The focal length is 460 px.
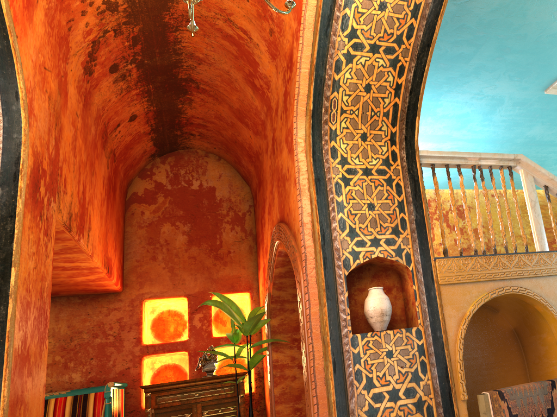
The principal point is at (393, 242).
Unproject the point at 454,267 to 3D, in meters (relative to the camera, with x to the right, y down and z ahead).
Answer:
(0.61, 0.24, 4.40)

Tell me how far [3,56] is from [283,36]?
236 centimetres

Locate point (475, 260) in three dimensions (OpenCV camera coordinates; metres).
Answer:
(0.83, 0.19, 4.50)

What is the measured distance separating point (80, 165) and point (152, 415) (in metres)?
3.58

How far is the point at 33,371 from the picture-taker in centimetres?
341

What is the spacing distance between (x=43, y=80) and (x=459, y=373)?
430 cm

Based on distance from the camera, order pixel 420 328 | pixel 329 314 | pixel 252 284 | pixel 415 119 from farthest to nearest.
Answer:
pixel 252 284
pixel 415 119
pixel 420 328
pixel 329 314

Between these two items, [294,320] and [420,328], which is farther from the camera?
[294,320]

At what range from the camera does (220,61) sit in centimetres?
598

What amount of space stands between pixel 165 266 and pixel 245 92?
325 cm

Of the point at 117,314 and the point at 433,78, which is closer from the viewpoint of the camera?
the point at 433,78

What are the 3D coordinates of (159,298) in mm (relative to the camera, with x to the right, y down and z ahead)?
(-3696, 921, 7441)

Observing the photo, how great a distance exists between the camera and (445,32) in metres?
5.03

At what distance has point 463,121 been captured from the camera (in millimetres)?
7039

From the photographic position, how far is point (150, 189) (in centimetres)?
784

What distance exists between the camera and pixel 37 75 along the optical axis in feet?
12.0

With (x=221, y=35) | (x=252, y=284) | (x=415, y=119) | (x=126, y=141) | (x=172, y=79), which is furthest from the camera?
(x=252, y=284)

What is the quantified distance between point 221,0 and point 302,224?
2905 millimetres

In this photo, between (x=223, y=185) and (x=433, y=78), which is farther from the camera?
(x=223, y=185)

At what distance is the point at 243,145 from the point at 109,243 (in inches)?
95.2

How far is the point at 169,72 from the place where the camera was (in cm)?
617

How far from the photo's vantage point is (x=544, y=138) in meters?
8.02

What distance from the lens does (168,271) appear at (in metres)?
7.58
